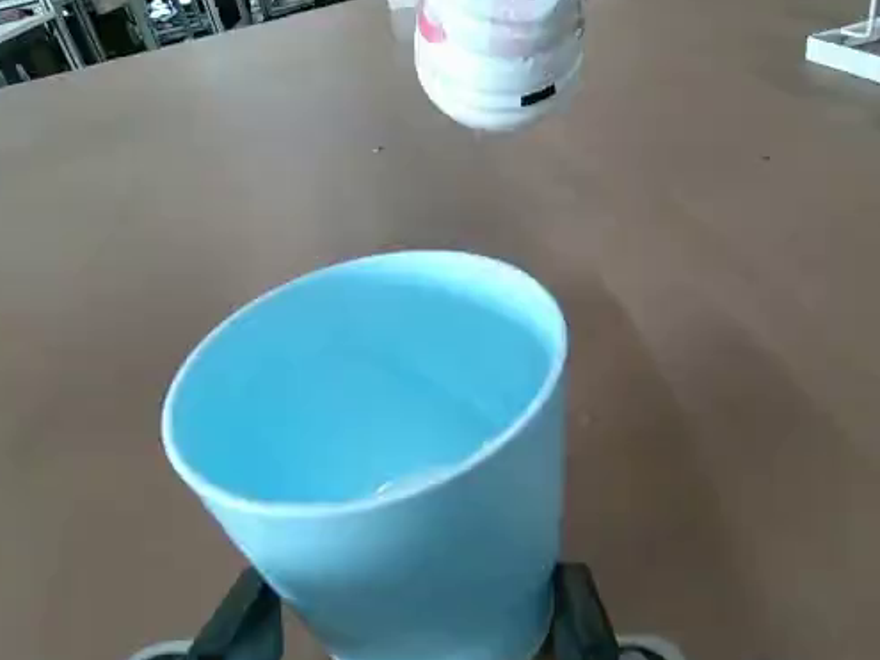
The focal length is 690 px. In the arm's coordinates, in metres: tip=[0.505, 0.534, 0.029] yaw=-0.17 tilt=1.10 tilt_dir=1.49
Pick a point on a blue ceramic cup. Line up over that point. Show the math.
Blue ceramic cup: pixel (363, 426)
Going straight down, the gripper lands at: (442, 646)
Gap right in the image ~ -0.014 m
Gap up in the image ~ 0.041 m
Image right, in the arm's axes = (cos(yaw), sin(yaw)) = (cos(-0.17), sin(-0.17)) = (0.986, -0.169)
Image up, in the arm's axes = (-sin(yaw), cos(yaw)) = (0.169, 0.986)
Move = gap right * image right + gap up * image up = -0.014 * (0.986, -0.169) + 0.041 * (0.169, 0.986) = (-0.007, 0.043) m
Goal = tip + move = (0.505, 0.534) + (-0.007, 0.043) = (0.498, 0.577) m
Length of the move = sqrt((-0.007)**2 + 0.043**2) = 0.044 m
Already lined up (within 0.02 m)? 0.044 >= 0.02, so no
